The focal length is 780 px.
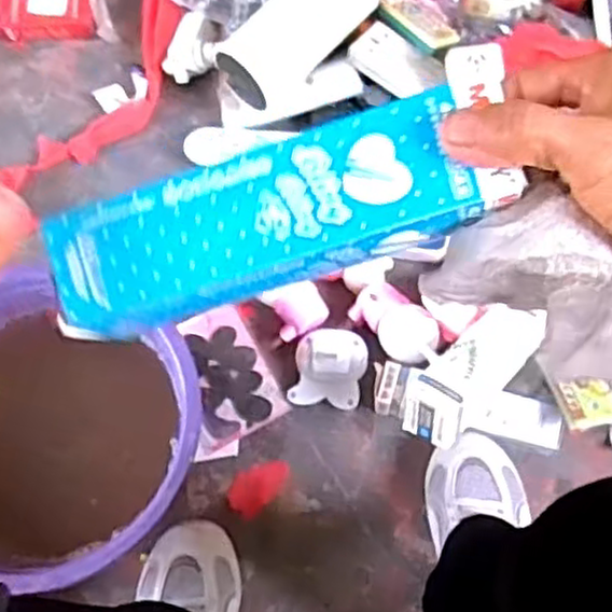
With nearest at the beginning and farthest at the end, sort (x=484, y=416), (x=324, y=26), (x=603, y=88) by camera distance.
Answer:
(x=603, y=88)
(x=484, y=416)
(x=324, y=26)

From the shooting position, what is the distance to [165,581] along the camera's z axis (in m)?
0.702

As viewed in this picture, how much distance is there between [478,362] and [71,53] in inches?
23.77

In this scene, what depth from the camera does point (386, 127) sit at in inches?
11.36

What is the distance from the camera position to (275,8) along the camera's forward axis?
879mm

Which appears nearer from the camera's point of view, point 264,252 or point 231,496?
point 264,252

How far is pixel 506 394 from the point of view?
74.9cm

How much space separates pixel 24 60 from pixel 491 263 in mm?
837

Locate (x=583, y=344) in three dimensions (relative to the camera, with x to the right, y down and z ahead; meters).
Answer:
(0.117, 0.016, 0.320)

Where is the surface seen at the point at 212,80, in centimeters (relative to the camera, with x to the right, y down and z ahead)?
(-10.4, -25.5, 92.8)

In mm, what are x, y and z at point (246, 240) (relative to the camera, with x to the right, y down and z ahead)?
(-22, -24, 295)

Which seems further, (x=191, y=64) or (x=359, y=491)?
(x=191, y=64)

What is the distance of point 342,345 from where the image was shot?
0.782 metres

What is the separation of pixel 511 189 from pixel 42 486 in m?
0.685

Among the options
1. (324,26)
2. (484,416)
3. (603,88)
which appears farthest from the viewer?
(324,26)

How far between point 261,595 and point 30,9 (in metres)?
0.716

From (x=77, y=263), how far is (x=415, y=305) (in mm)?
513

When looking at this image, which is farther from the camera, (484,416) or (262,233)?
(484,416)

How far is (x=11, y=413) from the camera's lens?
789mm

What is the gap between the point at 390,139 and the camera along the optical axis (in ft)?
0.942

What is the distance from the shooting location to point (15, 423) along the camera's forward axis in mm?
794

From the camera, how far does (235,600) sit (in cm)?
70.6

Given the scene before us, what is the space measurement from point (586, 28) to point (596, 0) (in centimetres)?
3.3
